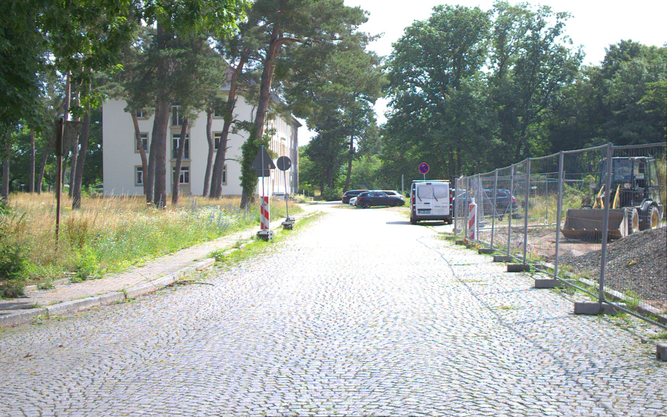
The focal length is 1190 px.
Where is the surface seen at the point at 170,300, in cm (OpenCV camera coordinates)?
(-223, 133, 1645)

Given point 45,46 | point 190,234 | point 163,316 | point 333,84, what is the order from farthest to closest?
1. point 333,84
2. point 190,234
3. point 45,46
4. point 163,316

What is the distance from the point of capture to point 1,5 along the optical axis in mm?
15168

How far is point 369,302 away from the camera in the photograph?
15.5 meters

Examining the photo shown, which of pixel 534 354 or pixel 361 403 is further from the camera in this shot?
pixel 534 354

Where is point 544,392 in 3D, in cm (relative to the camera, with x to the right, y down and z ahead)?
(157, 137, 874)

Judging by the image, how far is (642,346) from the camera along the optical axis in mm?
11281

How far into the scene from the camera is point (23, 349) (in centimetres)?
1165

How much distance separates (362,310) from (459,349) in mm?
3607

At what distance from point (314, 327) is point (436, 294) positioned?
4.24 m

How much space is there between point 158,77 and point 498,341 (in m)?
50.6

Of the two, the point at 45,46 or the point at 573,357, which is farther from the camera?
the point at 45,46

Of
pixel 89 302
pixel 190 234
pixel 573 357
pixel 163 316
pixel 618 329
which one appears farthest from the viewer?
pixel 190 234

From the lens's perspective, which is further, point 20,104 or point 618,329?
point 20,104

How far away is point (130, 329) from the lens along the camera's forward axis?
1317 cm

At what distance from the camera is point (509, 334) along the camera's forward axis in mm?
12018

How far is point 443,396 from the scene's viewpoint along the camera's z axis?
8.62 metres

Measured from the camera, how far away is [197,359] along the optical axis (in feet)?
34.6

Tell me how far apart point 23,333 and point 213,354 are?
10.5ft

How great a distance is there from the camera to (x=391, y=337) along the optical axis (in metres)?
11.9

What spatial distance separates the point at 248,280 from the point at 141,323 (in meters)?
5.93

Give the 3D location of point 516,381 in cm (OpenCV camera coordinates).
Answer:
(144, 137, 930)

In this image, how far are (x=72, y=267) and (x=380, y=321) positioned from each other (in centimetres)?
792
